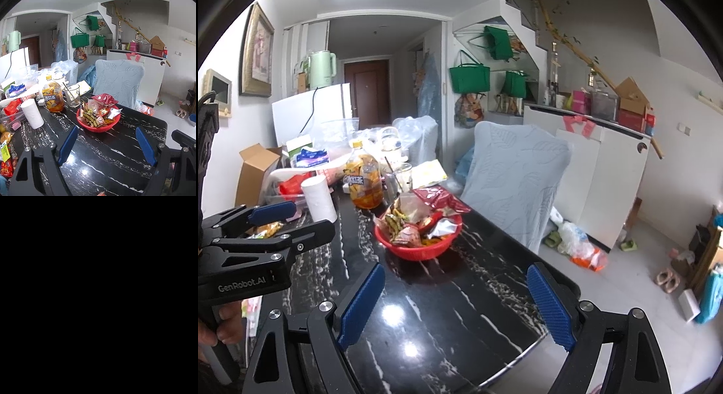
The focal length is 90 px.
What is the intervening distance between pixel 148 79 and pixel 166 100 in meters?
0.952

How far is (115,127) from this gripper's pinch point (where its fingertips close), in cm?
26.6

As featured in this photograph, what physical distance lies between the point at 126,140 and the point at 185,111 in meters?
2.082

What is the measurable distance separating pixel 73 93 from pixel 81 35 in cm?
184.6

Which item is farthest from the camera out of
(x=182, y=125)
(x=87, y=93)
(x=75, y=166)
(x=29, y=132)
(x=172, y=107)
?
(x=172, y=107)

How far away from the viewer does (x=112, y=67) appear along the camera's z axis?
76.7 centimetres

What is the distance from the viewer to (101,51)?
255.4 centimetres

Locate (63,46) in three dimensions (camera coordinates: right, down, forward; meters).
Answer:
(-0.825, -1.224, 1.831)

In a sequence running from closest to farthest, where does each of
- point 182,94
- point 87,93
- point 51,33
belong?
point 87,93 < point 182,94 < point 51,33

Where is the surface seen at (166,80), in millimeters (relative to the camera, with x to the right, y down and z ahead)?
(1887, -506, 2032)

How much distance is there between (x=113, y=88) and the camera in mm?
764

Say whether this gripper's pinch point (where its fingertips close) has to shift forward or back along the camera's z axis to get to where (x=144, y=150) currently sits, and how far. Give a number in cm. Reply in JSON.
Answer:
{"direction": "back", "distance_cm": 5.7}

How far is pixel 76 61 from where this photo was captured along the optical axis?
6.665 ft

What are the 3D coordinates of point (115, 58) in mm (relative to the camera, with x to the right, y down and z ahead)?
(319, -772, 1679)

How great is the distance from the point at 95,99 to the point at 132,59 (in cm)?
143.2

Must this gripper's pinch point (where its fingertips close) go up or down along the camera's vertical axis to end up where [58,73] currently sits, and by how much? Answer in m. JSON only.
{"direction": "up", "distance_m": 0.214}

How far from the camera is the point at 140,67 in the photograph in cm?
62.5

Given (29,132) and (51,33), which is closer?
(29,132)

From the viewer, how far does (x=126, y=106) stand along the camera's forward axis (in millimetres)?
716

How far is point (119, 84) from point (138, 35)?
5.135 ft

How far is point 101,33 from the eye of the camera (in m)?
2.268

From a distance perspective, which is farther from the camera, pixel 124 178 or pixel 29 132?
pixel 29 132

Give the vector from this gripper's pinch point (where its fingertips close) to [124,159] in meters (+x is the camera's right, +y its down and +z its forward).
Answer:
(0.072, 0.160, 0.116)

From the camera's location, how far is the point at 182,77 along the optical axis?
166.8 centimetres

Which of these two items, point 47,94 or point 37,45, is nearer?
point 47,94

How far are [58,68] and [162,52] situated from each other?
148.8 cm

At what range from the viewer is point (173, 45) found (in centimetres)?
149.4
